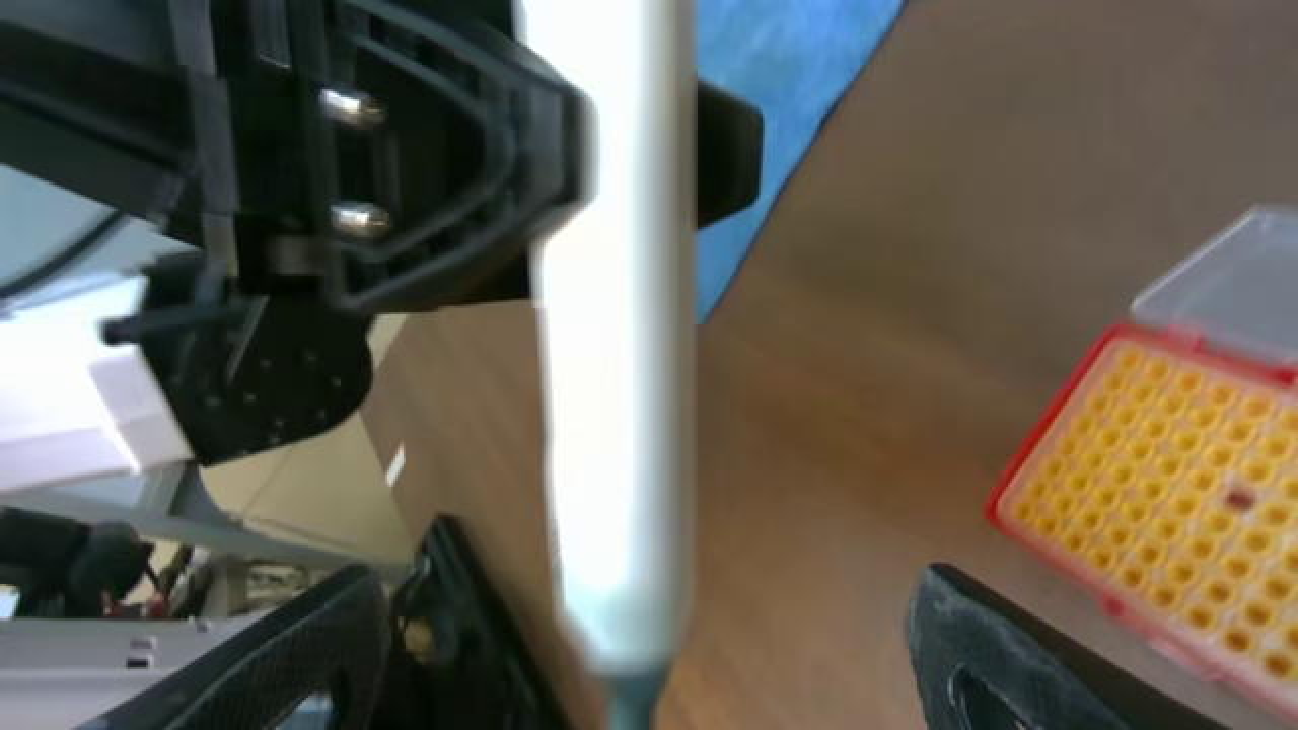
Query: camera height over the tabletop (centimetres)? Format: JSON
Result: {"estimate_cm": 31.2}
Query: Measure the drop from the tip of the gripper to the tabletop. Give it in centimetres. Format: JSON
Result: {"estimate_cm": 23.8}
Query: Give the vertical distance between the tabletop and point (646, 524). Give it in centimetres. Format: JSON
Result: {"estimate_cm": 23.8}
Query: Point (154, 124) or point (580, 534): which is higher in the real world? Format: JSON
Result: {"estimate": "point (154, 124)"}
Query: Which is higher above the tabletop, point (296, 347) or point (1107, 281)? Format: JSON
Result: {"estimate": "point (296, 347)"}
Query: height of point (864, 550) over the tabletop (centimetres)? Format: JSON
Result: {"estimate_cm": 0.0}
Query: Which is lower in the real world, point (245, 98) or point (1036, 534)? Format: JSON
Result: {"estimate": "point (1036, 534)"}
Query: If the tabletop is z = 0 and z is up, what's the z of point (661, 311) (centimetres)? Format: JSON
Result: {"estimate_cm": 25.3}
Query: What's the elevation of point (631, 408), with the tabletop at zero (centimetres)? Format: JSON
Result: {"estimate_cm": 25.0}
